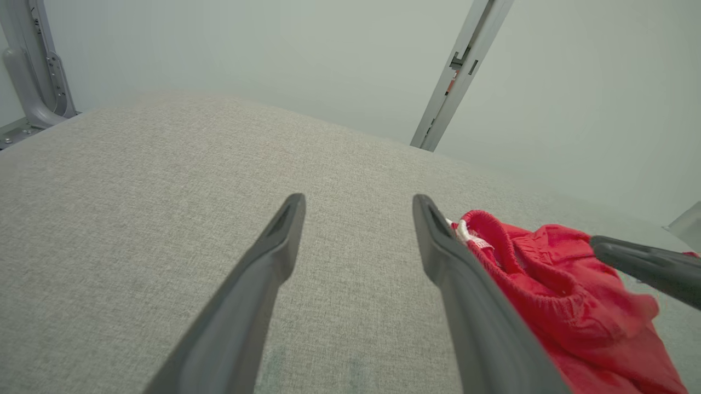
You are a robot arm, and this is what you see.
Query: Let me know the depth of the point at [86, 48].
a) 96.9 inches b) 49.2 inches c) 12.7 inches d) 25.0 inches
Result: d
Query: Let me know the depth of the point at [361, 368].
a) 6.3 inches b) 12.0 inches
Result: a
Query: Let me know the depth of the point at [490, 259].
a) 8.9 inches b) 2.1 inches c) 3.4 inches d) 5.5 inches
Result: a
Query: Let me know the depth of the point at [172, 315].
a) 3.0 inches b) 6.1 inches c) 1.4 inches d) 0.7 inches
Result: b
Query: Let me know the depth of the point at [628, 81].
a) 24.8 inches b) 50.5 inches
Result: a
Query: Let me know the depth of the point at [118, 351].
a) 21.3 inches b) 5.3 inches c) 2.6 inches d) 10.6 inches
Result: b
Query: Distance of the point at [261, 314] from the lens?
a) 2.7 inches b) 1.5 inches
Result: a
